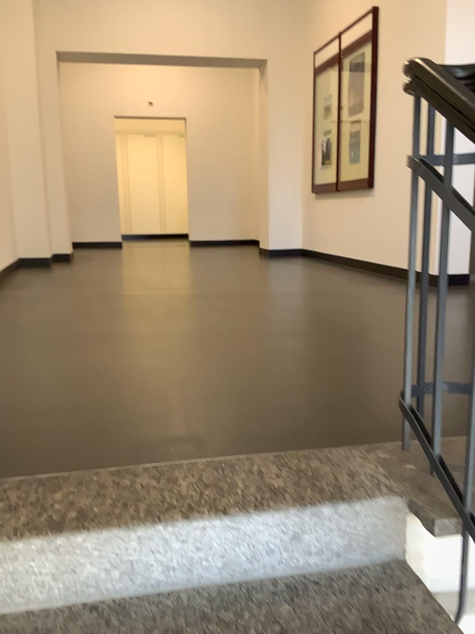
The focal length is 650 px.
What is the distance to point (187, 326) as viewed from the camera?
3.51m

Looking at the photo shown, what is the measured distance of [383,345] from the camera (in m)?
3.04

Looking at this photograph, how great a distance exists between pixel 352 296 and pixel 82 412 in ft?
8.99

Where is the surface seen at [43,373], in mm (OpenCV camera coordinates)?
(-769, 222, 2610)

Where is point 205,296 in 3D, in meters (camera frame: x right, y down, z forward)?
(-0.22, -0.14, 4.52)

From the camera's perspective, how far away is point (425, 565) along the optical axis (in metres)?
1.45

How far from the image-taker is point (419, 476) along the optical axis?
1542 mm

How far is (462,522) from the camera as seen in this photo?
133 cm

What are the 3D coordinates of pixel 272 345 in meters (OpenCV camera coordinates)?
(0.16, 0.13, 3.04)

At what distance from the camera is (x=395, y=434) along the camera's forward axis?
6.06ft

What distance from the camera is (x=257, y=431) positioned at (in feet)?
6.16

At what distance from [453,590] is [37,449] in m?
1.11

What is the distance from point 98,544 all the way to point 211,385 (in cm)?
111

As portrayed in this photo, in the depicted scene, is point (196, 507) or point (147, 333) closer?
point (196, 507)

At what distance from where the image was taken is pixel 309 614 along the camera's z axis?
50.4 inches

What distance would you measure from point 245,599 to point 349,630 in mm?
225

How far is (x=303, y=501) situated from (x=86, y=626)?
20.1 inches

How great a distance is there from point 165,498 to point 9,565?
35 centimetres

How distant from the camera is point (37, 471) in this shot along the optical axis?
162 centimetres
